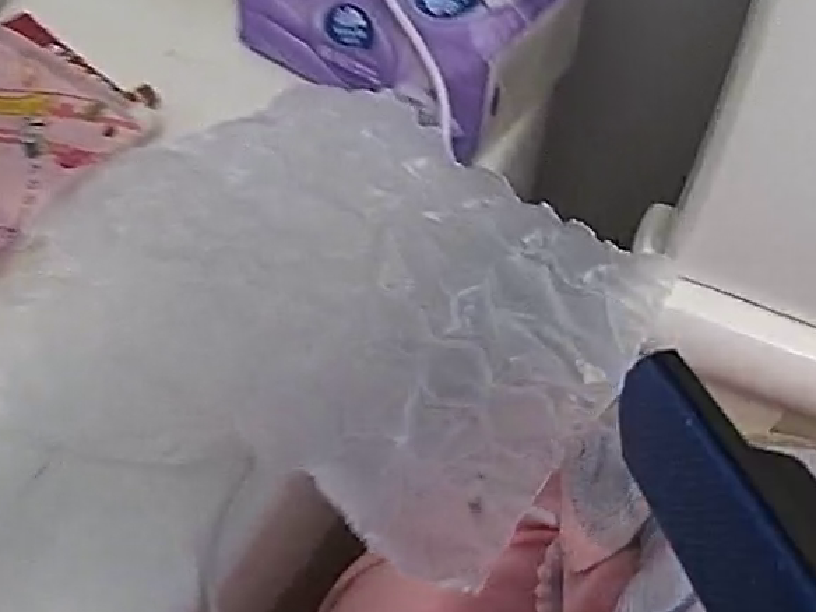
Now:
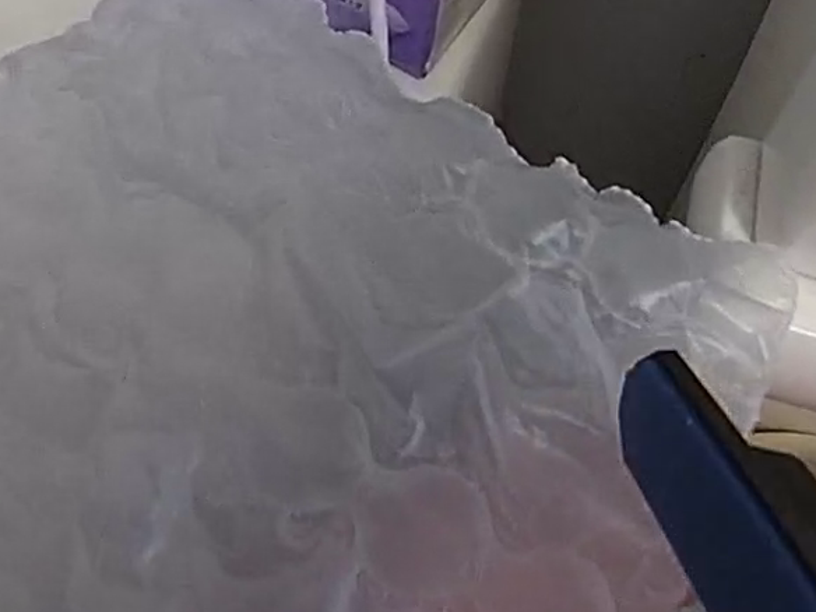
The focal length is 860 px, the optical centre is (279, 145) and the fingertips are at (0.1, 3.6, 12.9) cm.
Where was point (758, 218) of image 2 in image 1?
[664, 246]
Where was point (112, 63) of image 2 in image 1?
[289, 133]
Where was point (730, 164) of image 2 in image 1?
[653, 218]
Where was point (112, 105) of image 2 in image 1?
[291, 151]
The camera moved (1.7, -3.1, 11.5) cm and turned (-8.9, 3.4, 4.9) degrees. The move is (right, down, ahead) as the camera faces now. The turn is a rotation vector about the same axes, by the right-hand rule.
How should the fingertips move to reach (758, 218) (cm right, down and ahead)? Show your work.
Match in image 1: (664, 246)
Lens distortion: significant, but it mostly cancels in the depth
With the camera's turn undone = (664, 246) rotated by (8.9, -3.4, -4.9) degrees = (604, 81)
Parallax in x = 604 − 758 = -154 px
Pixels from centre = 604 − 279 = 325 px
Depth = (focal length × move right − pixels from centre × move ahead) / parallax = (860 × 1.7 − 325 × 11.5) / (-154) = (1462 − 3737.5) / (-154) = -2275.5 / (-154) = 14.8 cm
Right of the camera ≈ 9.3 cm
Down from the camera ≈ 1.4 cm
From the fingertips = (right, down, depth) − fingertips = (9.3, 1.4, 14.8) − (0.1, 3.6, 12.9) = (9.2, -2.2, 1.9) cm
If I closed now, would that point be between the fingertips? no
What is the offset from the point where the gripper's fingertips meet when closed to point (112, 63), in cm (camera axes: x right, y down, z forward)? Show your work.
Match in image 1: (289, 133)
Lens distortion: small
With the camera's turn undone = (289, 133) rotated by (8.9, -3.4, -4.9) degrees = (231, -1)
Parallax in x = 231 − 112 = 119 px
Pixels from centre = 231 − 279 = -48 px
Depth = (focal length × move right − pixels from centre × move ahead) / parallax = (860 × 1.7 − (-48) × 11.5) / 119 = (1462 − (-552)) / 119 = 2014 / 119 = 16.9 cm
Right of the camera = (x − centre x) × depth / focal length = (112 − 279) × 16.9 / 860 = -3.3 cm
Down from the camera = (y − centre y) × depth / focal length = (63 − 145) × 16.9 / 860 = -1.6 cm
From the fingertips = (right, down, depth) − fingertips = (-3.3, -1.6, 16.9) − (0.1, 3.6, 12.9) = (-3.4, -5.2, 4.0) cm
If I closed now, would that point be between the fingertips? no
